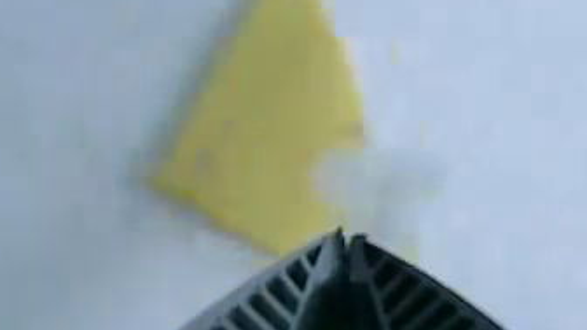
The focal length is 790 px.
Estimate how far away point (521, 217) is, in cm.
18.4
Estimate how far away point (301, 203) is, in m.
0.172
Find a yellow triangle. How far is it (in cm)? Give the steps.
Pixel: (271, 112)
Edges: (208, 52), (362, 142)
Apparent size = √((362 − 208)² + (142 − 52)²) = 178 px
Real size ≈ 4.1 cm
Distance from the camera = focal length × real size ÷ apparent size = 790 × 4.1 ÷ 178 = 18.2 cm
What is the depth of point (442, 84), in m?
0.189
